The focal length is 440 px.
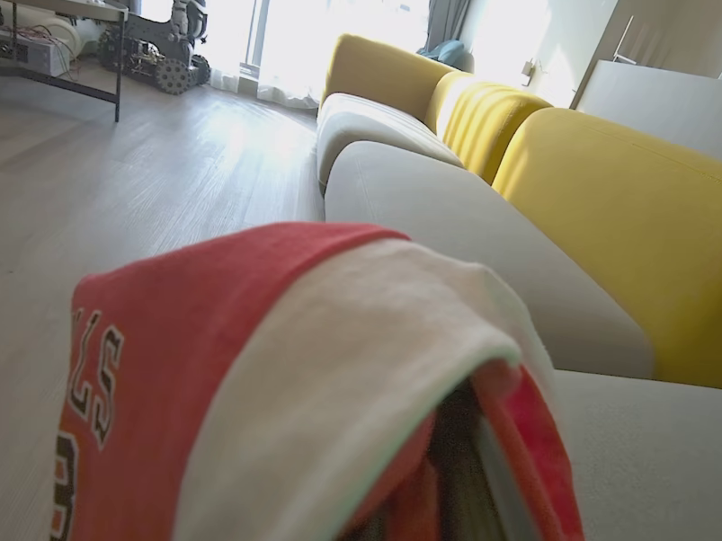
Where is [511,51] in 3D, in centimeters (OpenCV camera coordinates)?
(92.4, -135.0, 266.2)

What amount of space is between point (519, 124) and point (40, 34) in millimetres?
2599

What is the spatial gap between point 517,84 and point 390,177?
1.67m

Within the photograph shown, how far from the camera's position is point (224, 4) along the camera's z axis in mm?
3593

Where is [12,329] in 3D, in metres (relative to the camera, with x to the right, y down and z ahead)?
(-0.662, 0.112, 0.919)

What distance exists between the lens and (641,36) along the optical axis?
71.96 inches

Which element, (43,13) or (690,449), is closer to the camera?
(690,449)

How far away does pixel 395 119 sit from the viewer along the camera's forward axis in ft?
7.17

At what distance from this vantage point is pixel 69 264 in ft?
3.78

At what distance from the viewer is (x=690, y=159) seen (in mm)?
914

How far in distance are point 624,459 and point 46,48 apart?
3.07 metres

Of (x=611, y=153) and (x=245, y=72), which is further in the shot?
(x=245, y=72)

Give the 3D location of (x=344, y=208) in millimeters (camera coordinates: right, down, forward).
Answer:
(-42, -170, 1240)

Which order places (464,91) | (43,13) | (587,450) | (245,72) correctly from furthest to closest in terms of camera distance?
(245,72) > (43,13) > (464,91) > (587,450)

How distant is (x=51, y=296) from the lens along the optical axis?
103.5 centimetres

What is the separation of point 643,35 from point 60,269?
2.31 m

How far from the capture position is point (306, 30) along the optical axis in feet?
12.21

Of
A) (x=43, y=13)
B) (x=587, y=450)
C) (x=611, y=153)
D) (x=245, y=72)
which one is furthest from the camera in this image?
(x=245, y=72)

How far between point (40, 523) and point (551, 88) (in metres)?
2.34

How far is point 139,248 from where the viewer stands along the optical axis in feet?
4.23

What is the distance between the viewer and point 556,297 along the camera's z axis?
801 mm

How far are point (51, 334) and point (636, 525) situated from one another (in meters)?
1.01
